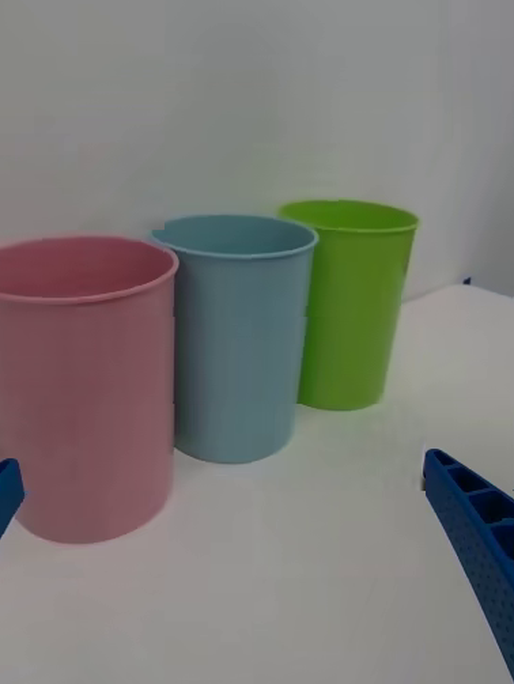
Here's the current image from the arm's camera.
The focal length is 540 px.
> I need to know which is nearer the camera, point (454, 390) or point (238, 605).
Point (238, 605)
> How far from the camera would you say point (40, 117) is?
About 44.3cm
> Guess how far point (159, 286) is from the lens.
About 38.7cm
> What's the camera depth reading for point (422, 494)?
About 52.9cm
